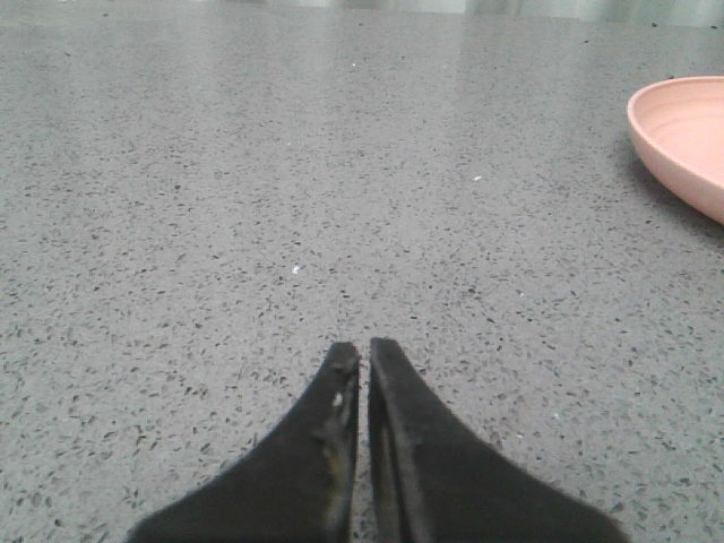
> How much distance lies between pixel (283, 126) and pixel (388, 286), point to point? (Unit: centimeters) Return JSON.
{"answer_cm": 16.8}
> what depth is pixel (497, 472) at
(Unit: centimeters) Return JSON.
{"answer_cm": 6.6}
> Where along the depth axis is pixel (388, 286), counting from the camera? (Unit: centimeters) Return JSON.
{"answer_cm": 21.7}
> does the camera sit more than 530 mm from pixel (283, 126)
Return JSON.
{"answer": false}
